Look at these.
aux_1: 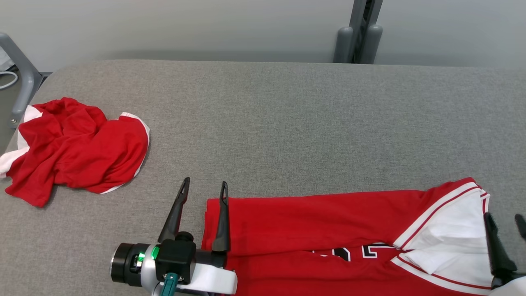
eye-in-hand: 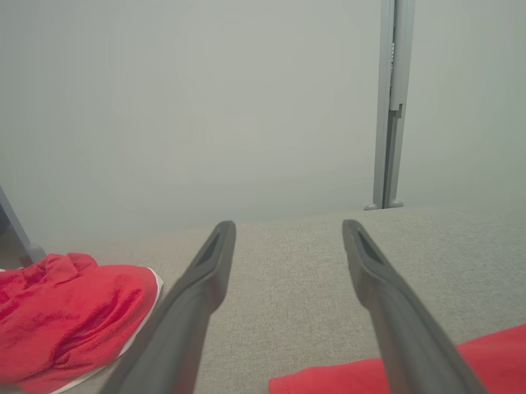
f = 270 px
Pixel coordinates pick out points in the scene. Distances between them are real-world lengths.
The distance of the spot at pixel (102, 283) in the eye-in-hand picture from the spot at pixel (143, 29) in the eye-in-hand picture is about 523 millimetres.
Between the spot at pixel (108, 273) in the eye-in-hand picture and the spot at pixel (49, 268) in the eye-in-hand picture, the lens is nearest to the spot at pixel (108, 273) in the eye-in-hand picture.
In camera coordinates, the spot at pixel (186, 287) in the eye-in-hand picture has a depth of 72 millimetres.
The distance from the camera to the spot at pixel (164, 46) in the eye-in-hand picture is 574 millimetres.
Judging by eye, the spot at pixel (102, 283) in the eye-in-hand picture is 252 millimetres from the camera.
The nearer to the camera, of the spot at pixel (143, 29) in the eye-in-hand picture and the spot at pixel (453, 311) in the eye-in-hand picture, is the spot at pixel (453, 311) in the eye-in-hand picture.
